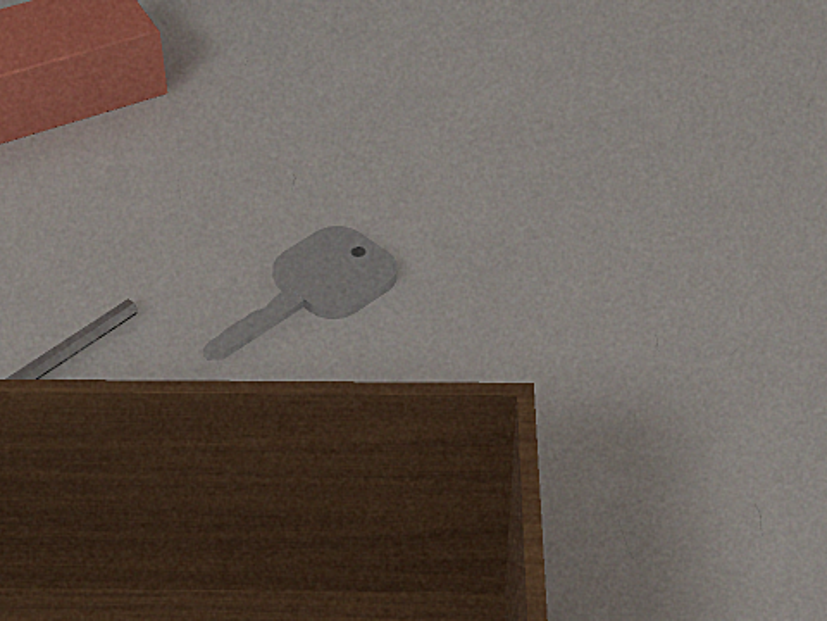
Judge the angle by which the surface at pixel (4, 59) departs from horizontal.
0 degrees

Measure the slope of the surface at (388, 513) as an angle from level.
90 degrees

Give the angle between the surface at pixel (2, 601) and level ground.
0 degrees

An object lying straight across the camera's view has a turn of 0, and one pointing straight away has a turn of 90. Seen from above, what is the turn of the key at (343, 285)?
45 degrees

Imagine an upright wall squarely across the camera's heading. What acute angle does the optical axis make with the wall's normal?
44 degrees

